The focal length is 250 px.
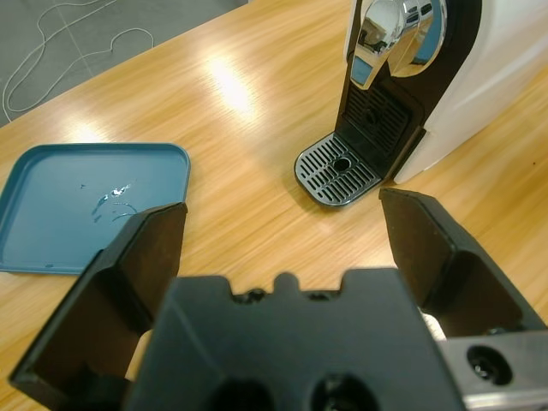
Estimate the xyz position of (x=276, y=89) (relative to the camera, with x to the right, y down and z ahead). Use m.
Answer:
(-0.005, -0.192, 0.368)

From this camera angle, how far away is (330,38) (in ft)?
1.317

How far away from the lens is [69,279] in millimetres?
279

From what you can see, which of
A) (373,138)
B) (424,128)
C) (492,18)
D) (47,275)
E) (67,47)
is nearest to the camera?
(492,18)

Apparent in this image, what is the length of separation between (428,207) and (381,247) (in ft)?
0.666

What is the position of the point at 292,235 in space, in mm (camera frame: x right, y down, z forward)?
(14, 16, 288)

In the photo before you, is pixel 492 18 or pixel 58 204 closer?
pixel 492 18

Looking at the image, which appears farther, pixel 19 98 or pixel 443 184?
pixel 19 98

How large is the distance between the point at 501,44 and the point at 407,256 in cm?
14.9

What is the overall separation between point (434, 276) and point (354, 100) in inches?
8.32

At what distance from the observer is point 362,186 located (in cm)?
28.1

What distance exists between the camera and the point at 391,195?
0.360 feet

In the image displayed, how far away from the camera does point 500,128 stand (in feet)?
1.080

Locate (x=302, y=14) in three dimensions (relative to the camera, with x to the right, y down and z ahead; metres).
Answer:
(0.038, -0.348, 0.425)

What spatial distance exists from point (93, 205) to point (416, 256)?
0.354m

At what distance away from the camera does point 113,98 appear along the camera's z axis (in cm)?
37.4

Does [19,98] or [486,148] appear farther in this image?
[19,98]

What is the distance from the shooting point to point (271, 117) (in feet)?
1.147

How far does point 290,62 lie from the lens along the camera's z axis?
386mm

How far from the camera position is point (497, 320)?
65mm

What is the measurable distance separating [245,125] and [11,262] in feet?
1.072

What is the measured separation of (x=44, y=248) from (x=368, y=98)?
386 millimetres

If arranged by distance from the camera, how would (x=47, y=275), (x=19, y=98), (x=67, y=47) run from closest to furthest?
(x=47, y=275) → (x=19, y=98) → (x=67, y=47)
